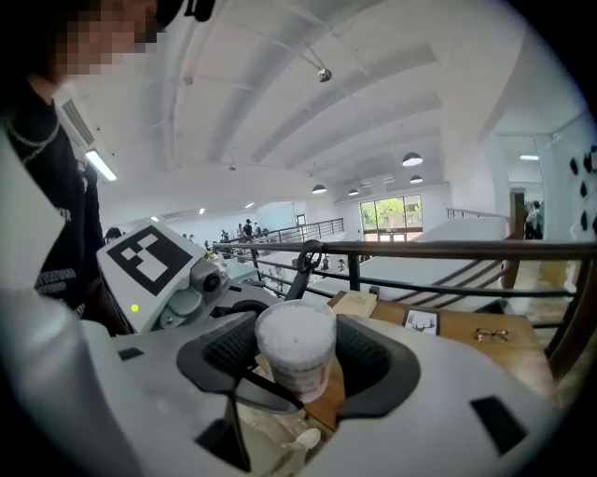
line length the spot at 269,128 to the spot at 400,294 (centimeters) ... 446
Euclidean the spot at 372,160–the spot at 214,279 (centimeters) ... 627
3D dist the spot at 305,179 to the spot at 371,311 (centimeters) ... 597
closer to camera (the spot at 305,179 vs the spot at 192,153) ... spot at 192,153
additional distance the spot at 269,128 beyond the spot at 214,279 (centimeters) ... 284
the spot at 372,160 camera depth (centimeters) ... 461
